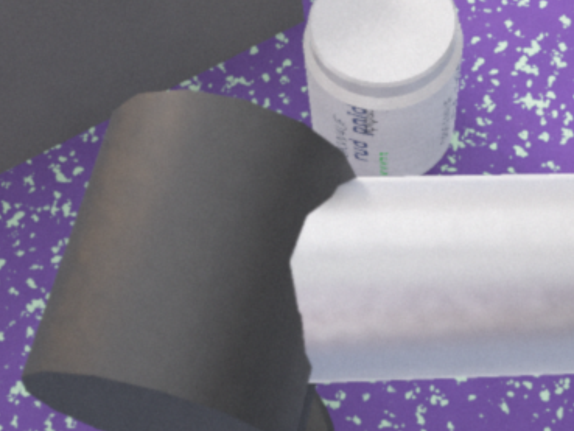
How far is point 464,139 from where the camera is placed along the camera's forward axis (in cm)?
74.7

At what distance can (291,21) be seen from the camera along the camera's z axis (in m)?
0.784

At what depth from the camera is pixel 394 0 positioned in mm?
651

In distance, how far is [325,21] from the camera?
2.128 ft

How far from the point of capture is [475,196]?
387 mm

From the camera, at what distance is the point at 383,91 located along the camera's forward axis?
2.080ft

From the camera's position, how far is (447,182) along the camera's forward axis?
39.5 centimetres
